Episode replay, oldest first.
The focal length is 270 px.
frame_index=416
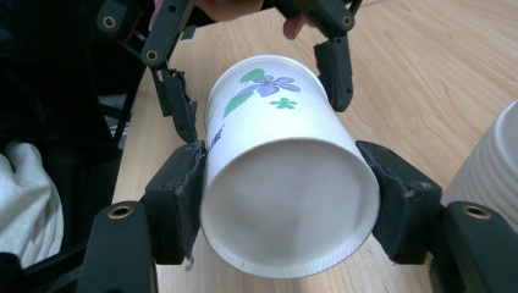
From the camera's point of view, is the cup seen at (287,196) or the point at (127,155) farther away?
point at (127,155)
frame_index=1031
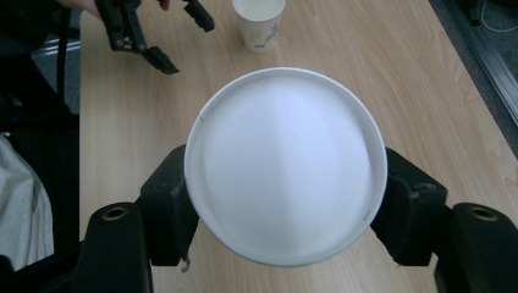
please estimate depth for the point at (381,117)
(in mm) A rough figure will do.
385
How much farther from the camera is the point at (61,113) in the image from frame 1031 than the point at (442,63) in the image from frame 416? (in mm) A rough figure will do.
201
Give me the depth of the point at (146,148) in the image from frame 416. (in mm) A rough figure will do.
295
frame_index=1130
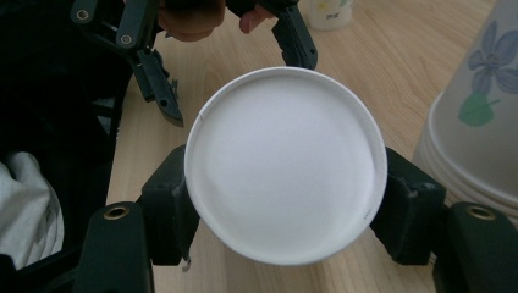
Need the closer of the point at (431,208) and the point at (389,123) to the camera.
point at (431,208)
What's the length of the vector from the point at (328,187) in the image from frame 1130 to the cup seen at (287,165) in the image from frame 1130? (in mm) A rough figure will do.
13
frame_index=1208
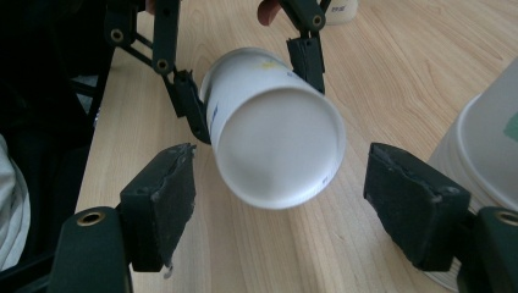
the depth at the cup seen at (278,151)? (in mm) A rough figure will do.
112
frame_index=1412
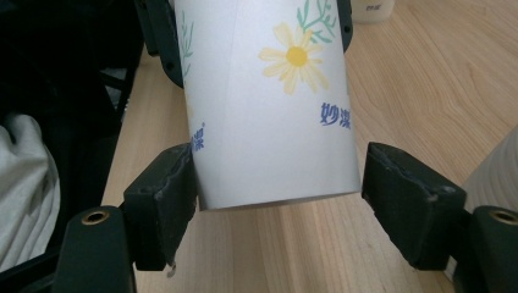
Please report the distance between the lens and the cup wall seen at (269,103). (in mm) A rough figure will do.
77
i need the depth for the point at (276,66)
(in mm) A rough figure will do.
78
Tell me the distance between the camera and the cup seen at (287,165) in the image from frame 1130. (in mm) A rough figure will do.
78
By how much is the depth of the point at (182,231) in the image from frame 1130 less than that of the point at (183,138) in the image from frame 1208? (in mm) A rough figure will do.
183
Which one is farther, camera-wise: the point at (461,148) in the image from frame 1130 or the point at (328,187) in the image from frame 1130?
point at (461,148) in the image from frame 1130
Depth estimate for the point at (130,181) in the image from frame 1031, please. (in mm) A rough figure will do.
374
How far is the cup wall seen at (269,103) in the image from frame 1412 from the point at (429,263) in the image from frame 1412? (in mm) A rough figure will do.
62
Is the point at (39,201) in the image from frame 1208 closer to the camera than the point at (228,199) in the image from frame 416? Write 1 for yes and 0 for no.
0
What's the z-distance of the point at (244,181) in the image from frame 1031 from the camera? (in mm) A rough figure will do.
79
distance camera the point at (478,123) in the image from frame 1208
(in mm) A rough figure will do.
95
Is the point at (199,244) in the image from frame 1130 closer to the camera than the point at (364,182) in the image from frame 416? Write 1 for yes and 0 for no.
0
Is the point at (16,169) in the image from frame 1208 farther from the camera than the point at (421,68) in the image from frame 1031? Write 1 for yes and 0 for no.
0
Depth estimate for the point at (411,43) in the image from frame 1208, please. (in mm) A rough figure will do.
281
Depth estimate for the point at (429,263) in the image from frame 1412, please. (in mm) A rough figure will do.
70
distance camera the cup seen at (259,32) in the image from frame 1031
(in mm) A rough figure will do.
373
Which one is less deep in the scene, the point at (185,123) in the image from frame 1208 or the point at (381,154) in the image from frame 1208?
point at (381,154) in the image from frame 1208
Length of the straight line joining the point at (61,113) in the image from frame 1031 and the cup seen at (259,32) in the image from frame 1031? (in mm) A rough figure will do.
403
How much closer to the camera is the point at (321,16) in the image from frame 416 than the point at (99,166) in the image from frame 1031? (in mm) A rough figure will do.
242
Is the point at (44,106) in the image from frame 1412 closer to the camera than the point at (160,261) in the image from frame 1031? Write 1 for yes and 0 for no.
0
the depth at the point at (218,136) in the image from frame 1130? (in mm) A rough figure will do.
80
